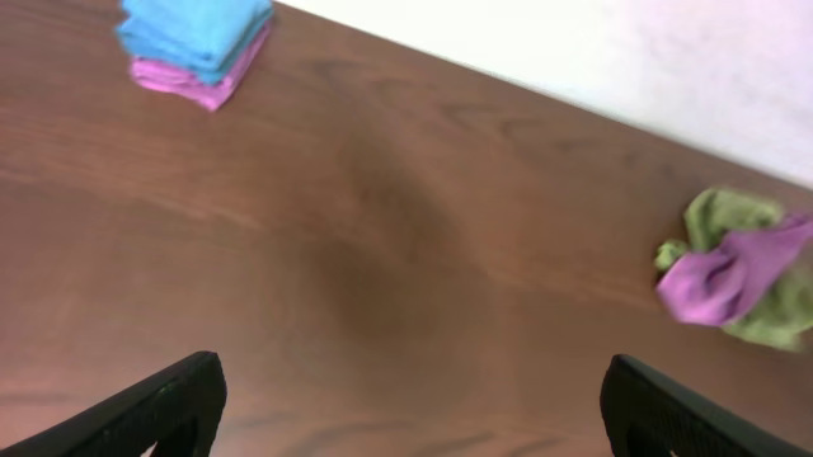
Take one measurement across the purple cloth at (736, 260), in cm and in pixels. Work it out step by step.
Actual span ≈ 10.3 cm
Endpoints: (725, 236), (757, 301)
Span in pixels = √((757 - 725)² + (301 - 236)²) = 72 px
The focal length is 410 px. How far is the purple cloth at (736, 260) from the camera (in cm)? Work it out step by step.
Depth = focal length × actual span / span in pixels = 410 × 10.3 / 72 = 58.7 cm
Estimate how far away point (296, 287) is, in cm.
44.7
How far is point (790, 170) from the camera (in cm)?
84.5
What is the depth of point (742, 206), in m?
0.638
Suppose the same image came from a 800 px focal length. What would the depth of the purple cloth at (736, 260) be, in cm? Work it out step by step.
Depth = focal length × actual span / span in pixels = 800 × 10.3 / 72 = 114.4 cm
